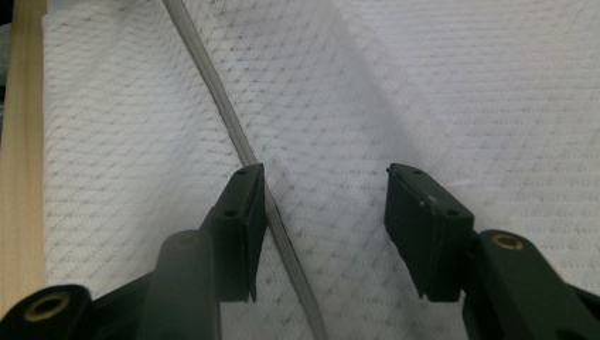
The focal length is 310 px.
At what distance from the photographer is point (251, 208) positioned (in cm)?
7.4

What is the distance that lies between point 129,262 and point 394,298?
0.091m

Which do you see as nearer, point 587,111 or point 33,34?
point 587,111

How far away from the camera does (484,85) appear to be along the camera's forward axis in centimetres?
13.6

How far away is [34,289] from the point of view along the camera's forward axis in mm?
129

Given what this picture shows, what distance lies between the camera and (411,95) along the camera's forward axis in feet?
0.443

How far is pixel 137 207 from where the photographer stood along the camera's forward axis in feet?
0.415

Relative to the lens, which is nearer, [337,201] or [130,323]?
[130,323]

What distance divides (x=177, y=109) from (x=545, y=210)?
158 mm

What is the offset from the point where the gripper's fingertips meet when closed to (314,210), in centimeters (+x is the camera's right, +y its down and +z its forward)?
(-0.3, 0.9, 0.5)

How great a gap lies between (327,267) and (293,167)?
0.041 metres

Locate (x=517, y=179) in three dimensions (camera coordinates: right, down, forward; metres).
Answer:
(0.083, 0.004, 0.116)

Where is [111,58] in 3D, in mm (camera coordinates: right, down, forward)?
(-101, -60, 164)

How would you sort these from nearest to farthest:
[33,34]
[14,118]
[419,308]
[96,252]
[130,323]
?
[130,323], [419,308], [96,252], [14,118], [33,34]

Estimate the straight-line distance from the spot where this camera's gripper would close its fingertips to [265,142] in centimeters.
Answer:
3.6

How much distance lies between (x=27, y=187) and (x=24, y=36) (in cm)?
12.5

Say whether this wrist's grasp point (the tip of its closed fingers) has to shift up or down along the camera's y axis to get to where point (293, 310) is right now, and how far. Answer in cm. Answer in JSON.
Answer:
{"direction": "down", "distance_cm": 4.1}

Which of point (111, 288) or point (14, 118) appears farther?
point (14, 118)

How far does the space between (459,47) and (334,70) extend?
6.2cm

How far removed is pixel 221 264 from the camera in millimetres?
69

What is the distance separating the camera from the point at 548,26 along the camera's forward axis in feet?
0.484

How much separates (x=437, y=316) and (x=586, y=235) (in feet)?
0.216

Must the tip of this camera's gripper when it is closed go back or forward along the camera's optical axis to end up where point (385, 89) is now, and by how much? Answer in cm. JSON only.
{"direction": "forward", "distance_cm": 2.4}

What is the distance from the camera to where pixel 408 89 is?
13.7cm

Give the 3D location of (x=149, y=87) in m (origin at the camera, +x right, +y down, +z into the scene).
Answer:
(-0.076, -0.042, 0.155)

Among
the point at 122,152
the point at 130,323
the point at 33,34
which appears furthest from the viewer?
the point at 33,34

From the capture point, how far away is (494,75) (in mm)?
138
